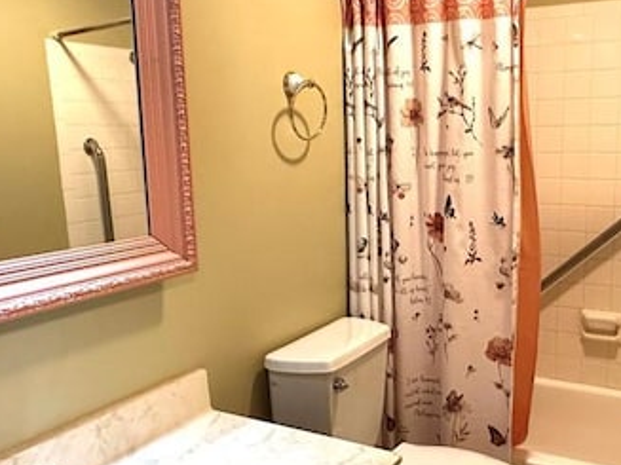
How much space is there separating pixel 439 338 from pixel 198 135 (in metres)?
1.01

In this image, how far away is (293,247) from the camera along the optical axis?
1.84 metres

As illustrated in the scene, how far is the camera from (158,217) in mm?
1416

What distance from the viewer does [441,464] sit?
1784 millimetres

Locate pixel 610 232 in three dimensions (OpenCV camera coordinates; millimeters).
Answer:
(1164, 1, 2330)

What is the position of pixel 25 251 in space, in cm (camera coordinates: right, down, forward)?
(-49, 3, 119)

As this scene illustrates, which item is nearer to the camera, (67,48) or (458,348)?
(67,48)

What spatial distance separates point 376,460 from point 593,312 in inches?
61.6

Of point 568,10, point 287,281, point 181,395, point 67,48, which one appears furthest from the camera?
point 568,10

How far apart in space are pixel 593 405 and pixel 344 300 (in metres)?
1.19

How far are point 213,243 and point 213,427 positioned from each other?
0.42 m

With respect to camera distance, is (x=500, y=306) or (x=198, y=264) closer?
(x=198, y=264)

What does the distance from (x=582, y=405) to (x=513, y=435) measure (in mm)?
669

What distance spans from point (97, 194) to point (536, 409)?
1.99 metres

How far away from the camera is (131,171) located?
137 centimetres

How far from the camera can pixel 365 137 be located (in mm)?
1987

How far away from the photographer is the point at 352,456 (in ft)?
4.09

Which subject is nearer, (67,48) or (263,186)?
(67,48)

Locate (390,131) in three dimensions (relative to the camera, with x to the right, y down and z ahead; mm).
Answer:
(255, -317, 1977)

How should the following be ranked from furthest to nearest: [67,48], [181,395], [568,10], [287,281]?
[568,10]
[287,281]
[181,395]
[67,48]

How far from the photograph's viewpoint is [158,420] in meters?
1.42

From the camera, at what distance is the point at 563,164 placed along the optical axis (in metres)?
2.44

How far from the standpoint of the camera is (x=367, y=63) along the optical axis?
6.43 ft
